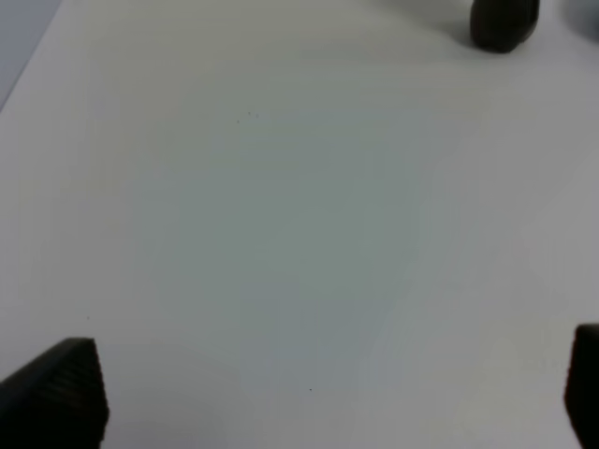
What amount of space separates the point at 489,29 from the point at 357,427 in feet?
1.145

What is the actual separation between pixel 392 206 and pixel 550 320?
124mm

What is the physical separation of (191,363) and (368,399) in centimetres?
10.2

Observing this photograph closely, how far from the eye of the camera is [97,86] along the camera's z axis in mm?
492

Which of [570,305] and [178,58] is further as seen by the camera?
[178,58]

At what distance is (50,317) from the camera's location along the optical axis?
0.348 metres

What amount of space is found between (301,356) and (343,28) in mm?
337

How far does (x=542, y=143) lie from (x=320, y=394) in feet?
0.844

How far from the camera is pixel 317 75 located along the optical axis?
49.3cm

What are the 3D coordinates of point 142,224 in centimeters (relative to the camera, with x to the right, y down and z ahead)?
(-11.2, -0.1, 39.3)

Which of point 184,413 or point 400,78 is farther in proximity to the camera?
point 400,78

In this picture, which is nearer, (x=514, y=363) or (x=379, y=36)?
(x=514, y=363)

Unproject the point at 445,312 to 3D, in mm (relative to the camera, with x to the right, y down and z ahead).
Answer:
(84, 52, 342)

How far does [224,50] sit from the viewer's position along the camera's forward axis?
1.706 feet

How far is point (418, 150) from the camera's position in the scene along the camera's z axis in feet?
1.412

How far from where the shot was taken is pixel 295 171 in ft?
1.381

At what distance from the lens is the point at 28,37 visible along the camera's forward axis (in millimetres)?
523

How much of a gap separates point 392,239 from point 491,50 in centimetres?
23.1

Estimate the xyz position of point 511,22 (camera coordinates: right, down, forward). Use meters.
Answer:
(0.167, -0.165, 0.464)

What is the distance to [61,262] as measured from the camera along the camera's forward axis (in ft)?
1.229

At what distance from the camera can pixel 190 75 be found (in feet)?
1.637
